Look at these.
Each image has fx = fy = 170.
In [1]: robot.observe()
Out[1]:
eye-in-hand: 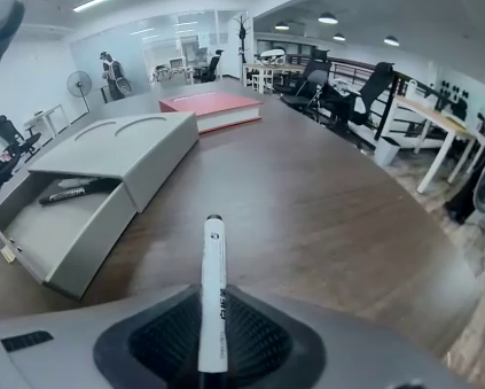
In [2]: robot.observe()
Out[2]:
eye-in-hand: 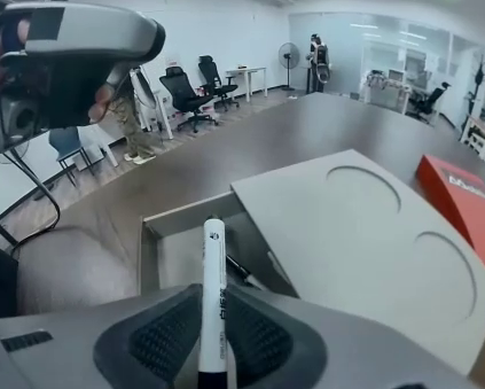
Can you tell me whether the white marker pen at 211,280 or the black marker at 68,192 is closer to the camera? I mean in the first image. white marker pen
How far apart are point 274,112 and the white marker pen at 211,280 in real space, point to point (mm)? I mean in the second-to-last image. 423
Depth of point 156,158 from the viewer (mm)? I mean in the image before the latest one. 171
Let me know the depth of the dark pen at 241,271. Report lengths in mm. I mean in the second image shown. 136
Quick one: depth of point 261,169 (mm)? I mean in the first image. 224
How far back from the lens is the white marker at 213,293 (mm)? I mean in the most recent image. 93
